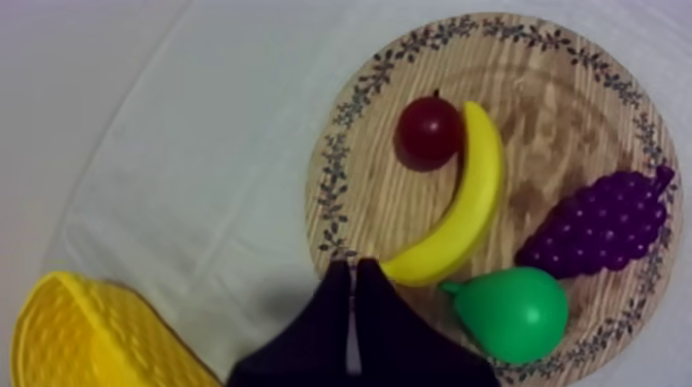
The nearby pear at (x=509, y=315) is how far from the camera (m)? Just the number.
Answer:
0.239
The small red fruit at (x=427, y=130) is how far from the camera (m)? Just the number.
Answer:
0.282
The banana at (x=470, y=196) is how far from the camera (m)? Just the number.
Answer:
0.279
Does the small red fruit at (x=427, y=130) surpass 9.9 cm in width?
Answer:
no
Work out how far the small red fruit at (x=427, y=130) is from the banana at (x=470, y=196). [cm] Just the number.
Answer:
5.7
